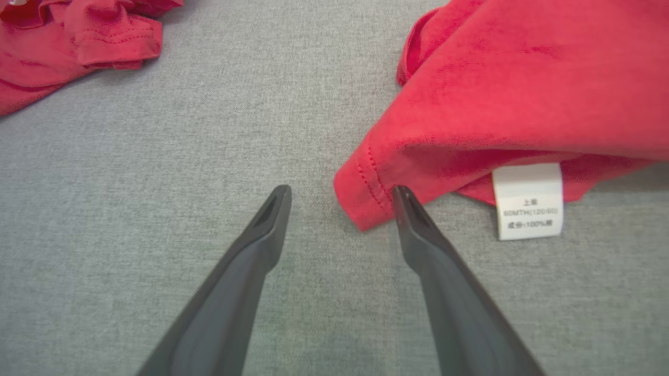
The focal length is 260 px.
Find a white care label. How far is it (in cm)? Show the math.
Location: (527, 201)
Opposite edges: (495, 204), (563, 198)
Size in the image = sqrt((563 - 495)^2 + (204 - 198)^2) = 68 px
Physical size ≈ 2.8 cm
Depth = focal length * physical size / size in the image = 260 * 2.8 / 68 = 10.7 cm
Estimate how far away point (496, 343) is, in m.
0.052
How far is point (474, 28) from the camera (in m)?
0.095
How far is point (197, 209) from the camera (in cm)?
12.4
